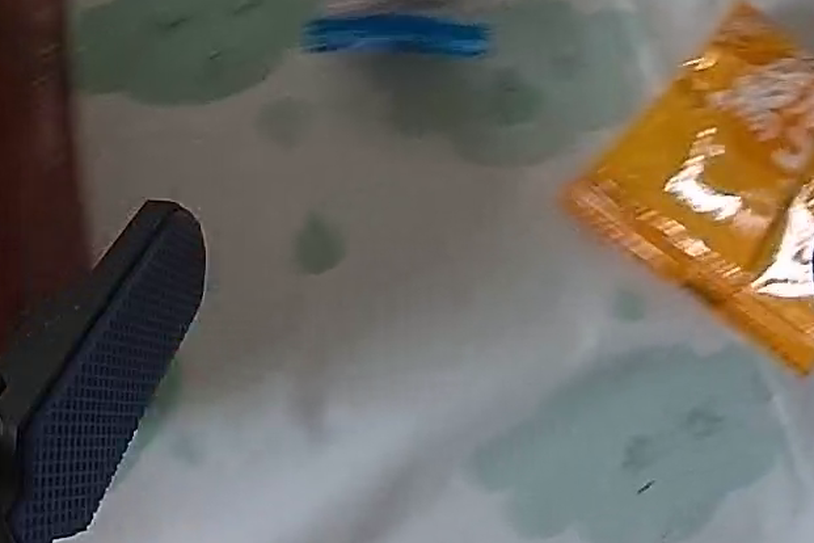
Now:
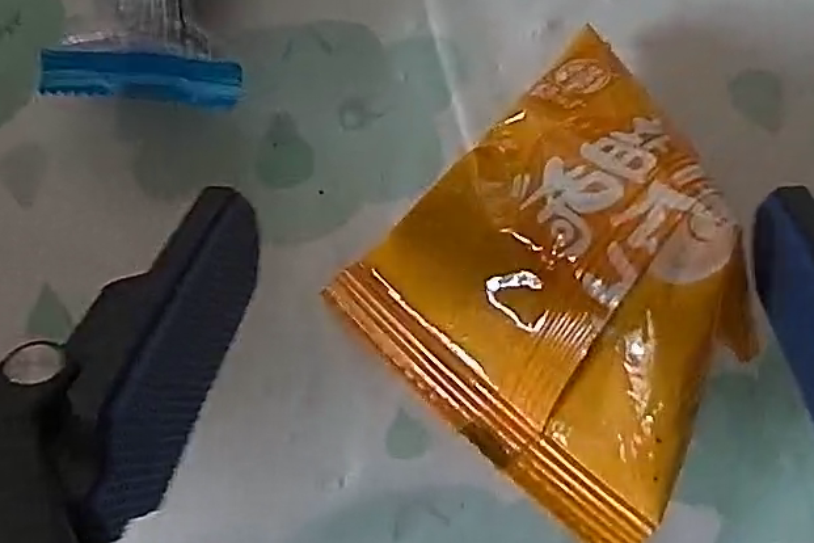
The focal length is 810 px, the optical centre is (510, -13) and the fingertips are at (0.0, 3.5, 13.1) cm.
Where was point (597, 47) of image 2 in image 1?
[750, 11]
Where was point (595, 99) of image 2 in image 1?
[760, 40]
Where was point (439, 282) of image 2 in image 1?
[652, 180]
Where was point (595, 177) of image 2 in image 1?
[775, 86]
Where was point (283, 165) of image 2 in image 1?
[516, 106]
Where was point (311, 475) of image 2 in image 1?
[555, 346]
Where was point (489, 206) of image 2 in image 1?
[689, 118]
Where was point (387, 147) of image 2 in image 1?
[592, 91]
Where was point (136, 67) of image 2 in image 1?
[402, 29]
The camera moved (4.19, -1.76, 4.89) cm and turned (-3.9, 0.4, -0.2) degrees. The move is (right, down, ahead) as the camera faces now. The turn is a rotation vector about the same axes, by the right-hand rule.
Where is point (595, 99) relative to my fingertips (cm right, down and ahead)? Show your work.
In image 1: (760, 40)
Lens distortion: small
Without the rotation = (760, 40) rotated by (3.9, -0.4, 0.2) degrees = (753, -14)
Disparity in x = 753 - 595 = 158 px
Pixels from centre = 753 - 510 = 243 px
Depth = (focal length · move right - pixels from centre · move ahead) / disparity = (810 · 4.19 - 243 · 4.89) / 158 = (3393.9 - 1188.27) / 158 = 2205.63 / 158 = 14.0 cm
Right of the camera = (x - centre x) · depth / focal length = (595 - 510) · 14.0 / 810 = 1.5 cm
Down from the camera = (y - centre y) · depth / focal length = (99 - (-13)) · 14.0 / 810 = 1.9 cm
Offset = (right, down, depth) - fingertips = (1.5, 1.9, 14.0) - (0.0, 3.5, 13.1) = (1.5, -1.6, 0.9) cm
Between the fingers? maybe
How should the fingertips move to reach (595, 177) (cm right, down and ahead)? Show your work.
In image 1: (775, 86)
Lens distortion: too large to triangulate
Depth by eye ≈ 11.5 cm
Right of the camera = (x - centre x) · depth / focal length = (595 - 510) · 11.5 / 810 = 1.2 cm
Down from the camera = (y - centre y) · depth / focal length = (177 - (-13)) · 11.5 / 810 = 2.7 cm
Offset = (right, down, depth) - fingertips = (1.2, 2.7, 11.5) - (0.0, 3.5, 13.1) = (1.2, -0.8, -1.6) cm
Between the fingers? maybe
